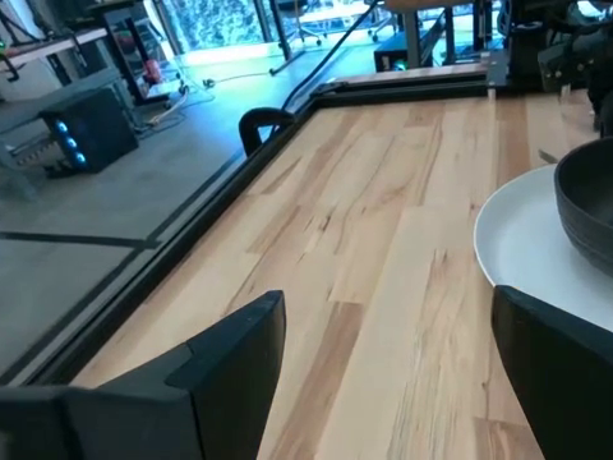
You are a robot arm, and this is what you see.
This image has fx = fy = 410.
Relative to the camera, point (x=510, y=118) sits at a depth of 56.5 cm.
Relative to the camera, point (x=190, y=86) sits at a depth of 465.8 cm.
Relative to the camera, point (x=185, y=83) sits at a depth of 459.0 cm.
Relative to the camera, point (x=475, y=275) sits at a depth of 34.1 cm.
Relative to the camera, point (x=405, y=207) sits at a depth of 45.0 cm.
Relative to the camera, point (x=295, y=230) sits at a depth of 46.4 cm.
